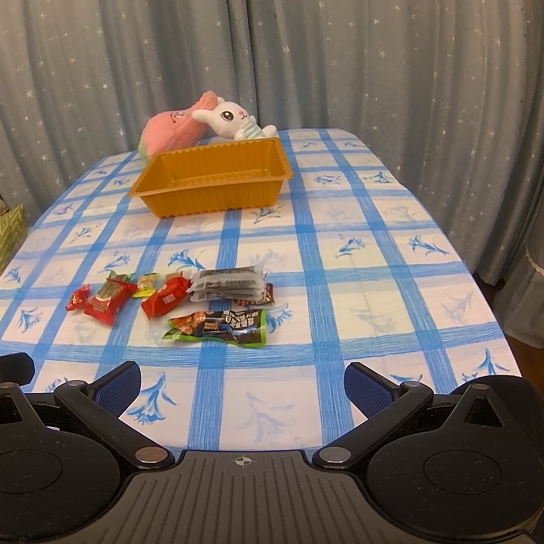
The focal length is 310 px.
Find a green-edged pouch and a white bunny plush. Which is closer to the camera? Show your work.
Green-edged pouch: pixel (219, 327), depth ≈ 31.8 cm
White bunny plush: pixel (233, 119), depth ≈ 62.8 cm
Depths: 31.8 < 62.8
Answer: green-edged pouch
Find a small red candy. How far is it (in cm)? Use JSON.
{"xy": [77, 297], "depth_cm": 38.0}
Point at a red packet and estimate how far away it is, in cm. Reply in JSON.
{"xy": [108, 302], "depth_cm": 35.4}
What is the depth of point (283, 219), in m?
0.48
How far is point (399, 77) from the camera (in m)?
0.70
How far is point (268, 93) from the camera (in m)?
0.80
